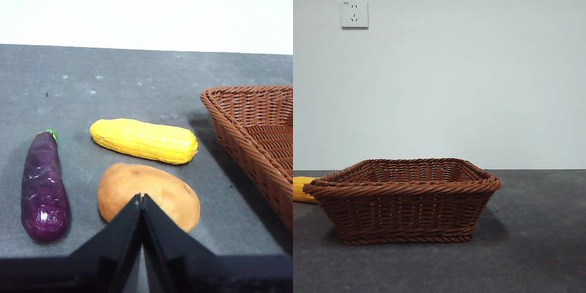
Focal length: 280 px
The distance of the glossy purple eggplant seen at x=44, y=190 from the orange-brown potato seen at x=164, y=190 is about 4.1in.
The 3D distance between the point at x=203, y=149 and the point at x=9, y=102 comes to 11.9in.
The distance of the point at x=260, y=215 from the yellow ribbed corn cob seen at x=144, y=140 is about 5.9in.
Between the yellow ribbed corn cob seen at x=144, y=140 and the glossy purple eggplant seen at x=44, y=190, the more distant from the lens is the yellow ribbed corn cob.
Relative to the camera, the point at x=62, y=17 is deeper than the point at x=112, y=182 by 16.5in.
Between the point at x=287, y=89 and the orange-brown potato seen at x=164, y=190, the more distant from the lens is the point at x=287, y=89.
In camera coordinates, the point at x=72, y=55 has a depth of 25.1in.
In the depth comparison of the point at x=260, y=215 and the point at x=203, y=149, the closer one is the point at x=260, y=215.
